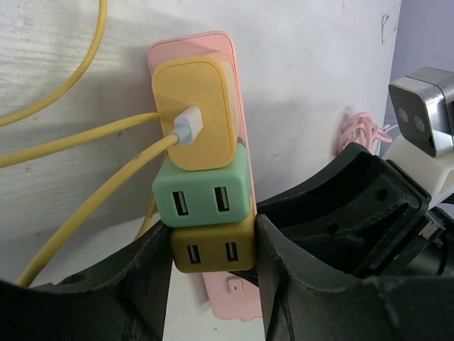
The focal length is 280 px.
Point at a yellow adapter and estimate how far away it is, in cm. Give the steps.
Position in the image: (221, 246)
Edge pixels: (170, 240), (253, 234)
Span in the image = √((253 - 170)² + (240 - 234)²) = 83 px
Real span ≈ 3.8 cm
Distance = focal length × real span / span in the image = 280 × 3.8 / 83 = 12.8 cm
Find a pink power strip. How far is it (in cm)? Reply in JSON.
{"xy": [234, 298], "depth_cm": 20.2}
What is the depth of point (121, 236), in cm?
16.1
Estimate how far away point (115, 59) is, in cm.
14.0
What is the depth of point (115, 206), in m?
0.155
